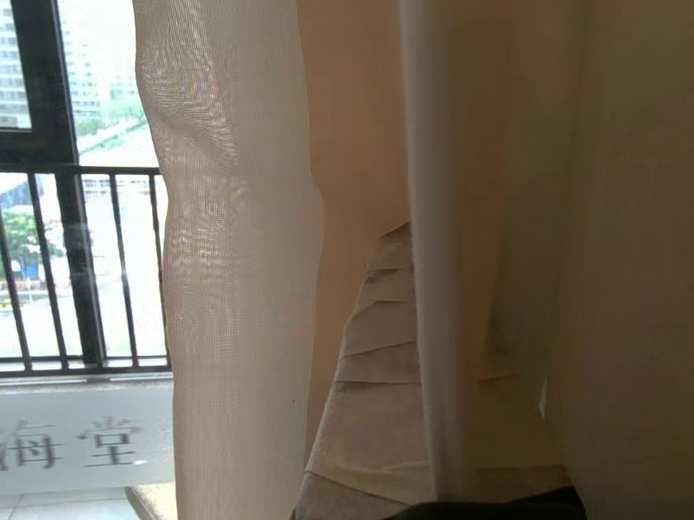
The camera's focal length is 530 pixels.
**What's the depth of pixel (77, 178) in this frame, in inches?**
66.8 inches

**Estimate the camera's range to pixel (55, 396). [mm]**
1771 millimetres

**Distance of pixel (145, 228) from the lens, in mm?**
1740 millimetres

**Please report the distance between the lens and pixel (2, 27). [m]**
1.576 metres

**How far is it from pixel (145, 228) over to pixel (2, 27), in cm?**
68.3 centimetres

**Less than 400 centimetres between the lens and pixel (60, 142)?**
yes

